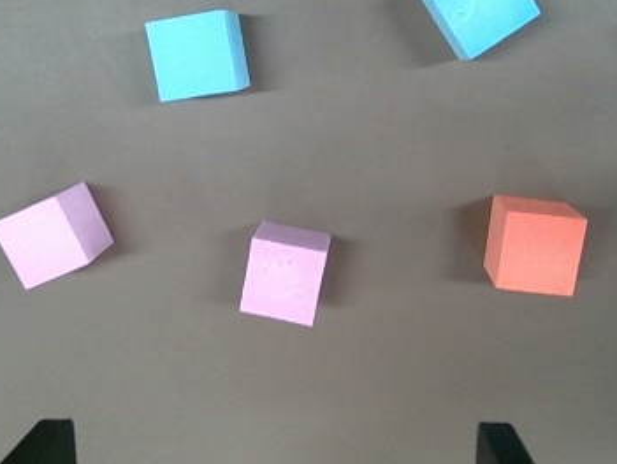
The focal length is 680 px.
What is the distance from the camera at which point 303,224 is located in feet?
1.930

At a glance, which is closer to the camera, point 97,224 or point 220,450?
point 97,224

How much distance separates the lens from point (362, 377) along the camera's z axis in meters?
0.622

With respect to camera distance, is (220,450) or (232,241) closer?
(232,241)

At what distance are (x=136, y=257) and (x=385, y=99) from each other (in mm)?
258

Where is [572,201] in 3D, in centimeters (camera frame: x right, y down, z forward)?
(22.1, -2.6, 56.5)

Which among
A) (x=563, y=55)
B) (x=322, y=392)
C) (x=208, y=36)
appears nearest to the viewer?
(x=208, y=36)

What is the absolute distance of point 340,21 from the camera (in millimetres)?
541

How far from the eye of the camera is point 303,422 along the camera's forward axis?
639mm

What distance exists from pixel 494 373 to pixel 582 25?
0.306 metres

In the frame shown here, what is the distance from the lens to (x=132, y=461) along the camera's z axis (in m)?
0.664

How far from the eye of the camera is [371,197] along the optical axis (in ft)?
1.895

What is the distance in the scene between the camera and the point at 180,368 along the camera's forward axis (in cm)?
63.4

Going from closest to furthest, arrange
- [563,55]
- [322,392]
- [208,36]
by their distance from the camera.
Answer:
[208,36], [563,55], [322,392]

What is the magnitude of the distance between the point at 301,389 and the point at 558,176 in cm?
29.4

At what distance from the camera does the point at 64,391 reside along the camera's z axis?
2.128ft

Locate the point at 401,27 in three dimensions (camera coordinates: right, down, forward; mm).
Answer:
(75, -164, 539)

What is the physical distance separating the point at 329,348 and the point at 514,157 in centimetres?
23.2

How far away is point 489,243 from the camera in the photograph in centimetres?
56.3

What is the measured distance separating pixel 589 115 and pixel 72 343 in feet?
1.627

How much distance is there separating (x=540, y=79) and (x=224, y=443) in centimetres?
43.2

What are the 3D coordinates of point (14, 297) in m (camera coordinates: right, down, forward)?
(-0.268, 0.060, 0.627)
